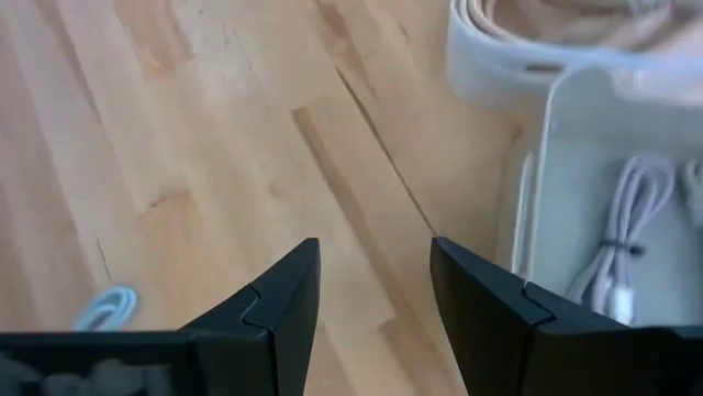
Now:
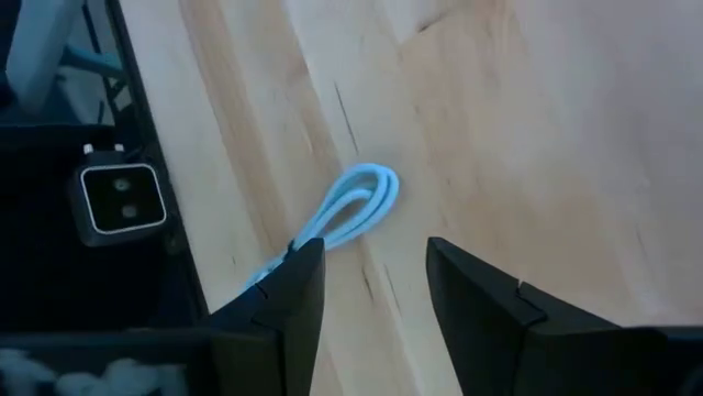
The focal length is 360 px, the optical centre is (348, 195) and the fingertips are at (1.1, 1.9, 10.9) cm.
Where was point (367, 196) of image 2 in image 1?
[113, 309]
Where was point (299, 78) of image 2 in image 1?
[69, 233]
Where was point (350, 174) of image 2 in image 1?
[103, 296]
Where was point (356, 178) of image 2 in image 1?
[106, 298]
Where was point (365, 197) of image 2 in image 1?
[111, 309]
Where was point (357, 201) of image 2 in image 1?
[105, 313]
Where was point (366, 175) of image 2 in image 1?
[113, 295]
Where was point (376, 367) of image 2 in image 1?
out of view
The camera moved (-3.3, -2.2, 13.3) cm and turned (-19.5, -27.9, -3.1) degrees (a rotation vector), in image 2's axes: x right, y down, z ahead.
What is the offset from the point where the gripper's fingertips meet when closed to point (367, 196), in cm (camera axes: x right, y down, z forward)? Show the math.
In image 1: (113, 309)
Lens distortion: too large to triangulate
Estimated depth ≈ 14.9 cm
Right of the camera = (x - centre x) * depth / focal length = (367 - 348) * 14.9 / 360 = 0.8 cm
Down from the camera = (y - centre y) * depth / focal length = (196 - 195) * 14.9 / 360 = 0.0 cm
From the fingertips = (right, down, depth) - fingertips = (0.8, 0.0, 14.9) - (1.1, 1.9, 10.9) = (-0.3, -1.9, 4.0) cm
Is that point where the fingertips would close? no
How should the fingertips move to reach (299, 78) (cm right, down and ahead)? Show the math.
In image 1: (69, 233)
Lens distortion: small
With the camera's turn undone = (69, 233) rotated by (19.5, 27.9, 3.1) degrees = (284, 103)
Disparity in y = 103 - 78 = 25 px
Pixels from centre = 103 - 195 = -92 px
Depth = (focal length * move down - pixels from centre * move ahead) / disparity = (360 * (-2.2) - (-92) * 13.3) / 25 = (-792 - (-1223.6)) / 25 = 431.6 / 25 = 17.3 cm
Right of the camera = (x - centre x) * depth / focal length = (299 - 348) * 17.3 / 360 = -2.4 cm
Down from the camera = (y - centre y) * depth / focal length = (78 - 195) * 17.3 / 360 = -5.6 cm
From the fingertips = (right, down, depth) - fingertips = (-2.4, -5.6, 17.3) - (1.1, 1.9, 10.9) = (-3.5, -7.5, 6.4) cm
Is that point where the fingertips would close? no
